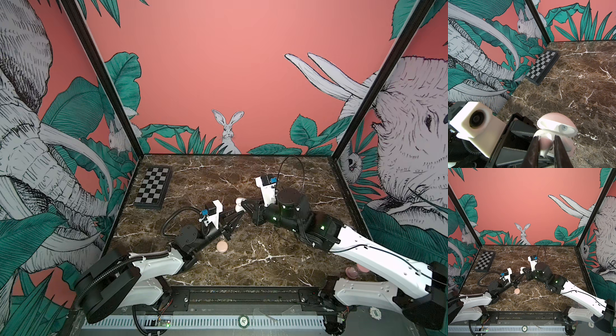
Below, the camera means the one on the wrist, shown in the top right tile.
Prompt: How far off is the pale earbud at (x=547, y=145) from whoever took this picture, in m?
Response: Roughly 0.096 m from the viewpoint.

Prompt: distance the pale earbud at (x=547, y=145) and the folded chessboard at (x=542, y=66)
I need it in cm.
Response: Just about 53.8 cm.

